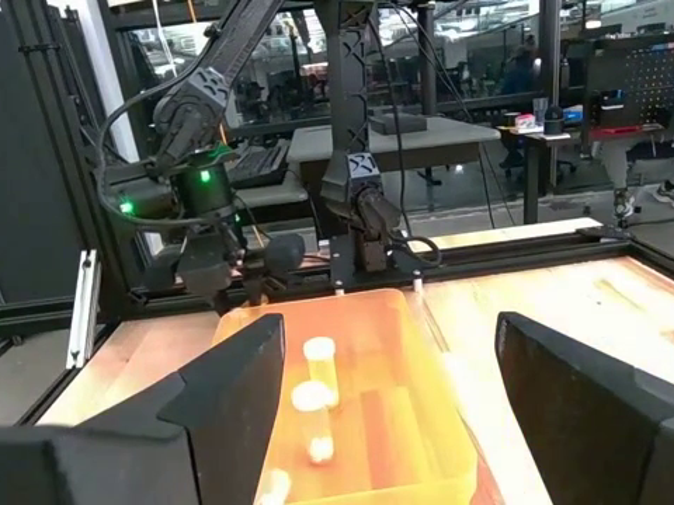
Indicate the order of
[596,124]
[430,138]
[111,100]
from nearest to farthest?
[430,138] → [596,124] → [111,100]

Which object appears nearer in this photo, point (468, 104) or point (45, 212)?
point (45, 212)

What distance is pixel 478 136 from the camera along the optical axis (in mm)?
973

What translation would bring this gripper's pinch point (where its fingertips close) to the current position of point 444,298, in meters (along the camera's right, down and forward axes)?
(0.124, 0.041, 0.474)

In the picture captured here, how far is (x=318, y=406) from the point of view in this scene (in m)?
0.329

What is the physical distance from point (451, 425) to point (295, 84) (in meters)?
3.300

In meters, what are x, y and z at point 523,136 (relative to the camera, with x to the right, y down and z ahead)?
(0.991, -0.617, 2.372)

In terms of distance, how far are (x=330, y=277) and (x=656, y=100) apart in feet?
7.135

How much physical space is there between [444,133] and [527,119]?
1719 mm

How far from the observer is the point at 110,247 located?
0.600 m

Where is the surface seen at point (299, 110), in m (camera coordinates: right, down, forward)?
(-0.270, -1.047, 3.337)

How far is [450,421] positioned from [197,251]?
298mm

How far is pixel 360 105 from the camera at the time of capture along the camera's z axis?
0.564m

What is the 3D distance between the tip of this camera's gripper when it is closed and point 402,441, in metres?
0.287

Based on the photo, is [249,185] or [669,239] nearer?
[249,185]

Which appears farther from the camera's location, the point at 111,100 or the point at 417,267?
the point at 111,100

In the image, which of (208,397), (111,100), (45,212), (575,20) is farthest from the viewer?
(111,100)

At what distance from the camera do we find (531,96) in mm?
3133

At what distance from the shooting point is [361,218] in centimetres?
59.3

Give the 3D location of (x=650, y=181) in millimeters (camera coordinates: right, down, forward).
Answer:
(2094, -474, 2926)

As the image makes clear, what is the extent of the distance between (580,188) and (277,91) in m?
2.419

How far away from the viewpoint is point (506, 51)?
10.070 feet

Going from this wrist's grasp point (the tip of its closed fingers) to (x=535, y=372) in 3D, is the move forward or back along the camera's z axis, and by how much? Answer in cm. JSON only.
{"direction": "back", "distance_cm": 2.4}

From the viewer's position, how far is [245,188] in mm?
1050

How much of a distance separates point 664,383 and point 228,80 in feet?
1.573

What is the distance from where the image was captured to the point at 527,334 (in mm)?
89

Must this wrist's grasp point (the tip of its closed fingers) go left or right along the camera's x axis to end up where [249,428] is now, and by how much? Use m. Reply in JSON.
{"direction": "left", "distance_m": 0.030}
